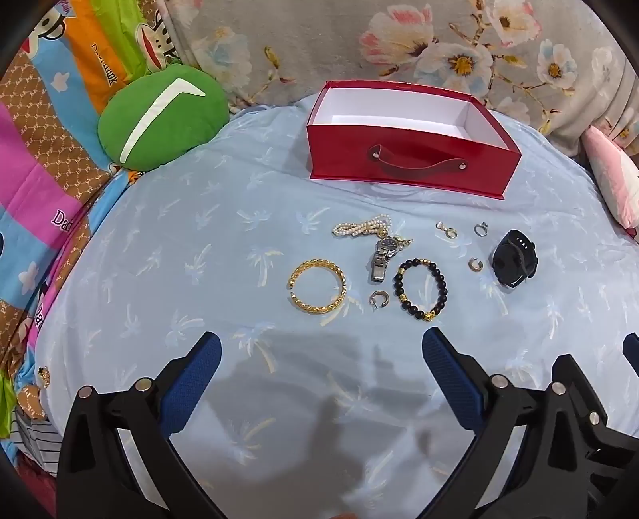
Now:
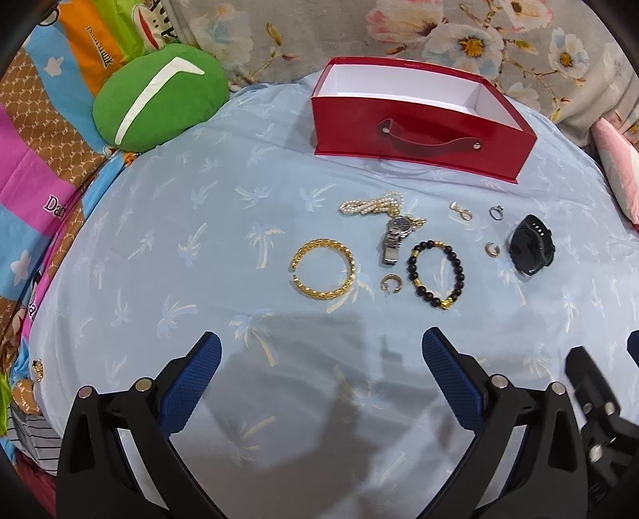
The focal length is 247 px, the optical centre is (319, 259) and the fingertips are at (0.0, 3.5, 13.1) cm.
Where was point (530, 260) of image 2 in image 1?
[513, 272]
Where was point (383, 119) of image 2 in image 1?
[373, 145]
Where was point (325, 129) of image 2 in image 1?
[319, 154]
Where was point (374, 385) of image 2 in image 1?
[368, 390]
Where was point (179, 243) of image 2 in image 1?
[185, 262]
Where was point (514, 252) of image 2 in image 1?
[497, 266]
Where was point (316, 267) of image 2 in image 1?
[311, 285]
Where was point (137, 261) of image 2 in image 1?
[145, 277]
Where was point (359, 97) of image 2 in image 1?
[351, 125]
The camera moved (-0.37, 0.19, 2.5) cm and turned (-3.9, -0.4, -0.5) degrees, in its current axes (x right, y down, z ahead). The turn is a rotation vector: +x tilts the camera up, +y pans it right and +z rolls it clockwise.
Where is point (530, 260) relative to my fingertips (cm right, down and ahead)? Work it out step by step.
Same point in image 1: (513, 272)
Lens distortion: too large to triangulate
Estimated depth ~ 18.5 cm
Right of the camera ~ 21.9 cm
Down from the camera ~ 0.1 cm
Offset = (right, down, depth) - fingertips = (21.9, 0.1, 18.5) - (0.0, 3.5, 13.1) = (21.9, -3.4, 5.4) cm
Between the fingers? no
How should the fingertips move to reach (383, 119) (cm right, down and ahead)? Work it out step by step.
Same point in image 1: (373, 145)
Lens distortion: too large to triangulate
Estimated depth ~ 26.9 cm
Right of the camera ~ 8.1 cm
Down from the camera ~ -17.7 cm
Offset = (right, down, depth) - fingertips = (8.1, -17.7, 26.9) - (0.0, 3.5, 13.1) = (8.1, -21.2, 13.8) cm
Between the fingers? no
